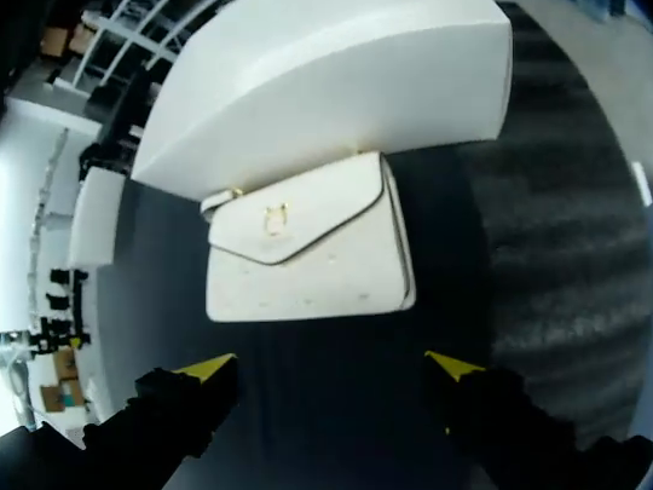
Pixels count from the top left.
- point-to-point distance the bag at (311, 246)–the point at (475, 202): 6.0 inches
- depth reading for the bag at (311, 246): 7.8 inches
- measured depth of the point at (526, 182): 7.1 inches
